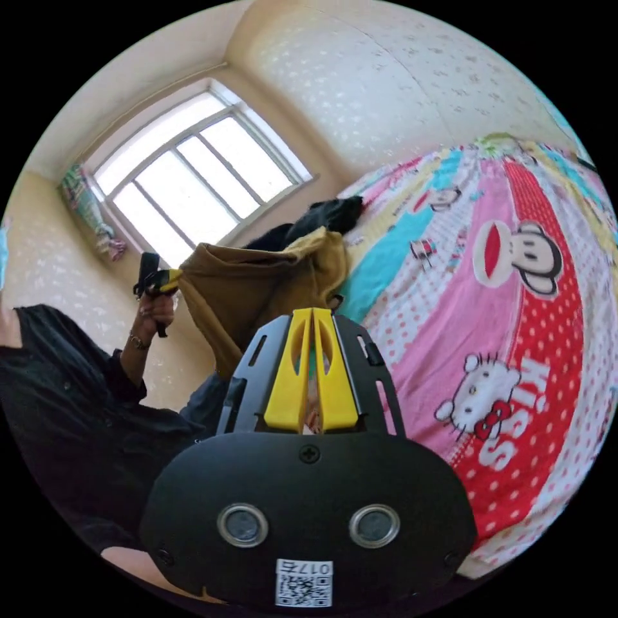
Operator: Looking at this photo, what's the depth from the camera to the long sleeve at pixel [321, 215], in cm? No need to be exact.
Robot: 69cm
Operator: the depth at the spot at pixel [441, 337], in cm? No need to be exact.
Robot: 19cm
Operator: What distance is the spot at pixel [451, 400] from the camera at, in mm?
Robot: 139mm
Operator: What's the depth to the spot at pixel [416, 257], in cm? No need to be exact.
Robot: 33cm
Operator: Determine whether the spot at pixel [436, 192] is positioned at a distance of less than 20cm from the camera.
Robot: no
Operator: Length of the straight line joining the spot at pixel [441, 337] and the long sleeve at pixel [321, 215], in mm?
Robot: 675mm
